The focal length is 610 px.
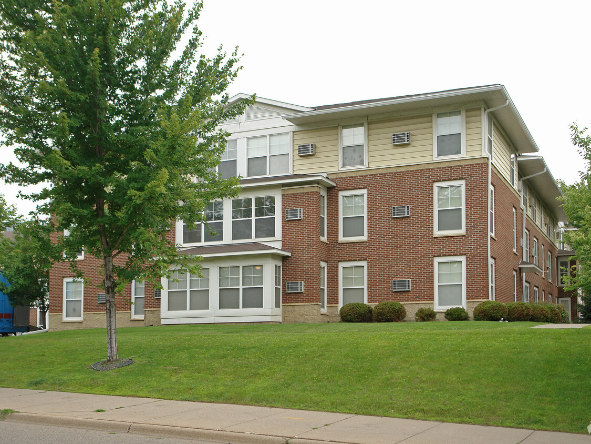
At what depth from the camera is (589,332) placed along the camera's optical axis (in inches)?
558

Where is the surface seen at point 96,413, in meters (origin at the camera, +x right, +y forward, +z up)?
(-3.22, 9.93, -3.10)

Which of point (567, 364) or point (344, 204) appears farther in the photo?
point (344, 204)

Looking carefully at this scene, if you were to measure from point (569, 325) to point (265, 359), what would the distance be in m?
8.67

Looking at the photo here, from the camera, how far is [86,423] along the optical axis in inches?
367

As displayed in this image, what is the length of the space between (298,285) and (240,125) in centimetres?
757

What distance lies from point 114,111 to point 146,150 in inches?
74.0

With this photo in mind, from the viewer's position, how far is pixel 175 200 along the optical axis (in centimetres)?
1419

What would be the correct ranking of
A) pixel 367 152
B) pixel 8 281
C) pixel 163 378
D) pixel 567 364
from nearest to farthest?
1. pixel 567 364
2. pixel 163 378
3. pixel 367 152
4. pixel 8 281

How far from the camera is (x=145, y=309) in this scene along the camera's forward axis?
26.5m

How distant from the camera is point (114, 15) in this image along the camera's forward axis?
1389 centimetres

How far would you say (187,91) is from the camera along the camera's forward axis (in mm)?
15147

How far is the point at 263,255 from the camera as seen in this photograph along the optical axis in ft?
77.0

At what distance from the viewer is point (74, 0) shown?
14.1 meters

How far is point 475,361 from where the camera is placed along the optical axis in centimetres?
1153

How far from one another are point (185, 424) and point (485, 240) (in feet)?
51.9

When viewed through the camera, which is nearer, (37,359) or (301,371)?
(301,371)

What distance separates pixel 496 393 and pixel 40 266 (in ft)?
86.9

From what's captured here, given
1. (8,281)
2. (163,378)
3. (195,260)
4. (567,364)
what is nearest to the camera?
(567,364)

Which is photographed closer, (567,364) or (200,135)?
(567,364)

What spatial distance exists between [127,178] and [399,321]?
39.4 ft

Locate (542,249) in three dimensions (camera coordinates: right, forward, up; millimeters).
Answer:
(14436, 35508, -1578)

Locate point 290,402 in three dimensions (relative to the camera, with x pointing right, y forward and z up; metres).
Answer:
(-0.09, 10.44, -3.08)
